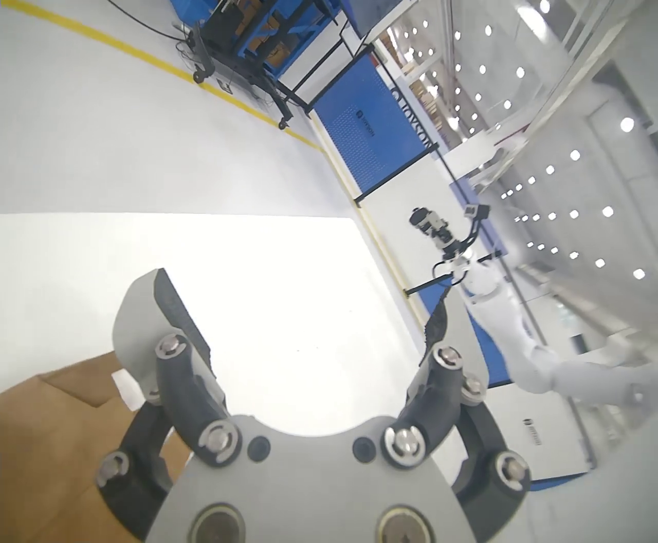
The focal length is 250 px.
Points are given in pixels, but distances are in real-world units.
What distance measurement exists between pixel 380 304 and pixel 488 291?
0.968 ft

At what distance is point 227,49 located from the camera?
72.46 inches

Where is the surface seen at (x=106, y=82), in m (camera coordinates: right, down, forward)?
(-0.966, -0.903, 1.043)

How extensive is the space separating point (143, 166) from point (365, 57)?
132.17 inches

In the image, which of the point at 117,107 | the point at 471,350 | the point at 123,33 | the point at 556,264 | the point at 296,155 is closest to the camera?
the point at 471,350

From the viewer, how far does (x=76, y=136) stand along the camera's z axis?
843 millimetres

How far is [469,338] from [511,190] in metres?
7.111

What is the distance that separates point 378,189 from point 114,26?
286.4cm

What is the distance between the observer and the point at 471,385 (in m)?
0.079

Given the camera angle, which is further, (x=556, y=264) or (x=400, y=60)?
(x=556, y=264)

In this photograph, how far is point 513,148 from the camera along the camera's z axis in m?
4.199

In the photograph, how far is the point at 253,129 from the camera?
198.1 centimetres

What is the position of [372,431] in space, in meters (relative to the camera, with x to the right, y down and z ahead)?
(0.015, 0.039, 0.060)

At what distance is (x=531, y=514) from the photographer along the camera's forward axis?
8.065 feet

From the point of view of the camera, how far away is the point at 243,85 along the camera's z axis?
2.236 metres

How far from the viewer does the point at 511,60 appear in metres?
3.420

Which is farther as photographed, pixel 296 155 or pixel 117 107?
pixel 296 155

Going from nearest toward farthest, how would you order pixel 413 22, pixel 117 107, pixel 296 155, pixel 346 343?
1. pixel 346 343
2. pixel 117 107
3. pixel 296 155
4. pixel 413 22

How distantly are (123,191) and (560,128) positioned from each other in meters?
5.917

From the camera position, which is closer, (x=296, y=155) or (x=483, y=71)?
(x=296, y=155)

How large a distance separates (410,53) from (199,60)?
4057 millimetres

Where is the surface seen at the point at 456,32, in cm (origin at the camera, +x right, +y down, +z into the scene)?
(247.0, -424.0, 390.8)

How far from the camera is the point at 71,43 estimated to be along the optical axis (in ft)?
3.144
